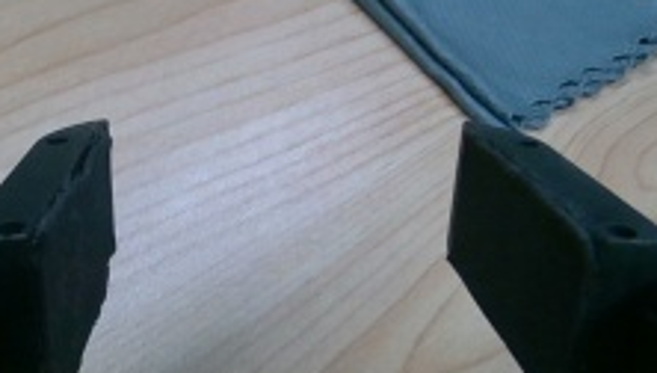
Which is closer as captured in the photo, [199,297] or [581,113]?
[199,297]

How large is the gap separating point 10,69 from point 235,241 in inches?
2.92

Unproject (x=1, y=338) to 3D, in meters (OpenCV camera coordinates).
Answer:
(-0.035, 0.017, 0.066)

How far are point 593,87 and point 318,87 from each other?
0.290ft

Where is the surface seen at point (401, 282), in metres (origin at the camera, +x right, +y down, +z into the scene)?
(0.016, 0.021, 0.152)

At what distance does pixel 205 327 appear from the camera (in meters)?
0.132

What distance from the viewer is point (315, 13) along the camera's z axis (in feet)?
0.651

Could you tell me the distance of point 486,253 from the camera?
0.310 feet

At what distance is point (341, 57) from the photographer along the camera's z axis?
0.623 ft

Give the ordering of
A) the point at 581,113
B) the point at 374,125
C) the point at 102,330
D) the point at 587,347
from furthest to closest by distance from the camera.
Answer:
the point at 581,113 → the point at 374,125 → the point at 102,330 → the point at 587,347

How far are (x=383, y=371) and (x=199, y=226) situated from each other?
5.0 cm

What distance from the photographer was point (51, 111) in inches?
5.90

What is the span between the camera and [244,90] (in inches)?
6.77

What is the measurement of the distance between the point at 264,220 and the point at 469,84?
79mm

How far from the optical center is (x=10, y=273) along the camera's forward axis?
0.210 feet

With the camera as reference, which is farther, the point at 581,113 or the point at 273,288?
the point at 581,113

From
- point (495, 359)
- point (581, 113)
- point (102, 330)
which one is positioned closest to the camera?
point (102, 330)

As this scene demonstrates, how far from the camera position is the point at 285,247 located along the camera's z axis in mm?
149

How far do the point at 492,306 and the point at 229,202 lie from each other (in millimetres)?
74

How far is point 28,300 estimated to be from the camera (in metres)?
0.065

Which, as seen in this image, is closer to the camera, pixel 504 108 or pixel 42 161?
pixel 42 161

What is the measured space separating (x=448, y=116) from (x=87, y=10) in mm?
107

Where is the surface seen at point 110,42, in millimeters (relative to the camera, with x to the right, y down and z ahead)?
(-60, -40, 168)
